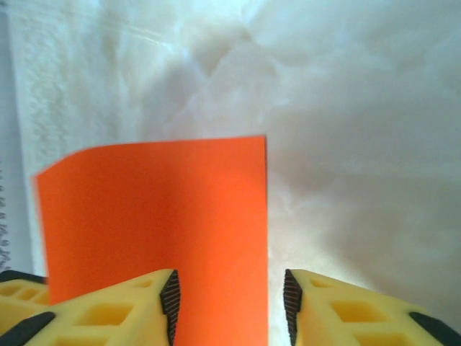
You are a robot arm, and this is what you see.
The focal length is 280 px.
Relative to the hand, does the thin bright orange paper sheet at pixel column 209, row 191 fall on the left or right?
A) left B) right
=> A
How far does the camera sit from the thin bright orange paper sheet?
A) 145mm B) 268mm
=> A
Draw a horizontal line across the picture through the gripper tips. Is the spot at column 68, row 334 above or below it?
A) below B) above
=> A
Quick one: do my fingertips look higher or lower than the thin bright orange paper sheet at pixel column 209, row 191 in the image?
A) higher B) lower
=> B
